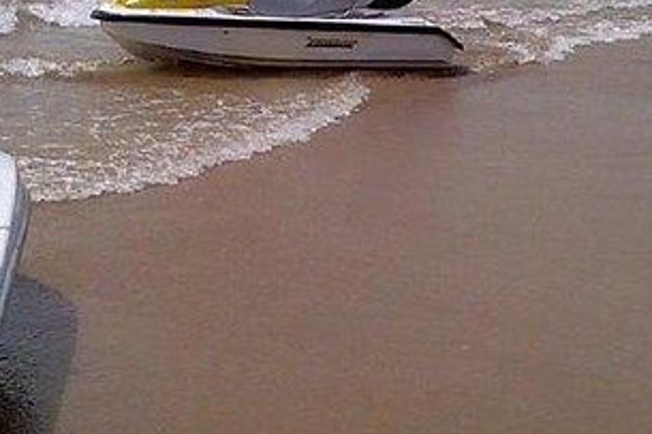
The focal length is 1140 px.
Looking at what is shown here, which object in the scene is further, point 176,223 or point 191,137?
point 191,137

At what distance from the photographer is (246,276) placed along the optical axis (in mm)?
5185

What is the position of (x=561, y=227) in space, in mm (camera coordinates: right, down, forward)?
(1237, 54, 6027)

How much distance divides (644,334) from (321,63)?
5864mm

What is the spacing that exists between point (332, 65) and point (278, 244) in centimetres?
486

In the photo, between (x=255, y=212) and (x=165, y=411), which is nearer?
(x=165, y=411)

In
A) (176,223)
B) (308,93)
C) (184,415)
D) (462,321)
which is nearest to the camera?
(184,415)

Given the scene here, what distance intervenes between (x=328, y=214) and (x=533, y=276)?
1.25m

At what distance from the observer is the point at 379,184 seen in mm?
6700

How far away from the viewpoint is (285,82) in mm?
9765

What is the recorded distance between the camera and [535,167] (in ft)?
23.7

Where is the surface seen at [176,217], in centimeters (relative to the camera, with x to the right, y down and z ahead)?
(-77, 0, 588)

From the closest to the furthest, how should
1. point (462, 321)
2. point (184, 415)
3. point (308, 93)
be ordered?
point (184, 415) → point (462, 321) → point (308, 93)

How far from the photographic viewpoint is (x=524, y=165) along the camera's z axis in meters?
7.26

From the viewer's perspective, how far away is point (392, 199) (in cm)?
641

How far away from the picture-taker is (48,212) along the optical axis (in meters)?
5.79

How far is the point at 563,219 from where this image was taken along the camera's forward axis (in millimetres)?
6174

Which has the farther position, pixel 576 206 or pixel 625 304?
pixel 576 206

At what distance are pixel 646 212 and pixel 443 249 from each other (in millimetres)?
1409

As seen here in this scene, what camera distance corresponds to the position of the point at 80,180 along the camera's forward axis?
20.8ft

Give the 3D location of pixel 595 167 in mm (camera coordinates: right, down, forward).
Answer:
(1707, -314, 7250)

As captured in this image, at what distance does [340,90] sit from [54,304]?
5.16m

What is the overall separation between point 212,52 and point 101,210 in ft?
13.6
